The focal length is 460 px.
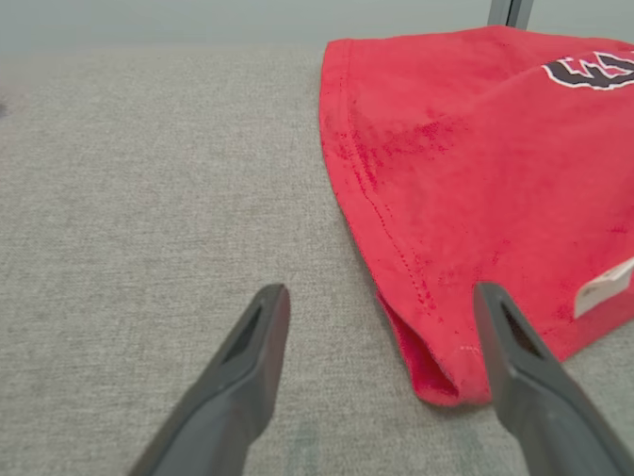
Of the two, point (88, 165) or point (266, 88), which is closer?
point (88, 165)

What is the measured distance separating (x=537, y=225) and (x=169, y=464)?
16.1cm

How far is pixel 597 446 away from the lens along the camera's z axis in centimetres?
5.7

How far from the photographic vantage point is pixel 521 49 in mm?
288

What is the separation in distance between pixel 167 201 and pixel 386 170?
0.098 meters

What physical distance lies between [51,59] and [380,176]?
28.7cm

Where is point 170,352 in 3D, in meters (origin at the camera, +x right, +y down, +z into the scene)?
(-0.047, 0.038, 0.159)

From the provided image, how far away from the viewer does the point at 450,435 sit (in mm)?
132

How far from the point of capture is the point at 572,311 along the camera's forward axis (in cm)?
14.7

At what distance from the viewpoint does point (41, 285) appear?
0.185m

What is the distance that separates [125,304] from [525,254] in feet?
0.487

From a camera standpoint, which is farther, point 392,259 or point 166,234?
point 166,234

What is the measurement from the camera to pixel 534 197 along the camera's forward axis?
187mm

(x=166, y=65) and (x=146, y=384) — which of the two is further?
(x=166, y=65)

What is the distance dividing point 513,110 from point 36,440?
22.4 centimetres

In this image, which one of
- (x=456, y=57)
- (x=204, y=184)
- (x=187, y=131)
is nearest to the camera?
(x=204, y=184)

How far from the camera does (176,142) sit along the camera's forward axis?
0.254 m

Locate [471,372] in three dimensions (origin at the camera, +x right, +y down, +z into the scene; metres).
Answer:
(0.045, 0.040, 0.129)

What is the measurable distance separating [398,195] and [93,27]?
24.60 inches

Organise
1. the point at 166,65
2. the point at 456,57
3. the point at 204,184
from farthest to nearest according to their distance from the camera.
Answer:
the point at 166,65, the point at 456,57, the point at 204,184

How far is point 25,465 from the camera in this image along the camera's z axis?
13.8 cm

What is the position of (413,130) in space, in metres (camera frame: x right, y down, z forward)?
(0.046, -0.052, 0.221)

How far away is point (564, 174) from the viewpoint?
0.636ft
